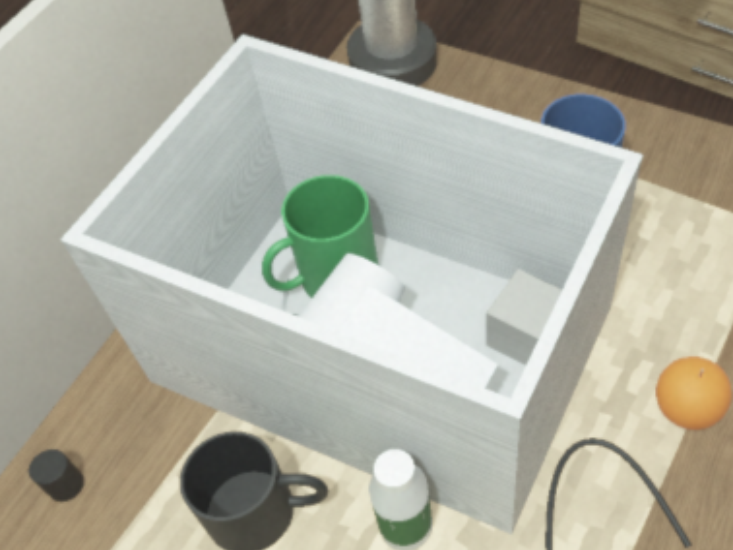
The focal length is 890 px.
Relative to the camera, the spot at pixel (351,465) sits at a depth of 0.808 m.
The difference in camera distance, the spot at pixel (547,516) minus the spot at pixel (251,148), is -0.141 m.
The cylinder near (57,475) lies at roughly 0.793 m from the camera.
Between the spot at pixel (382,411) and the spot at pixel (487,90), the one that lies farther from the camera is the spot at pixel (487,90).
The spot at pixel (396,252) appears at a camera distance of 0.948 m.
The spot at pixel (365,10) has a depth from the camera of 1.043 m.
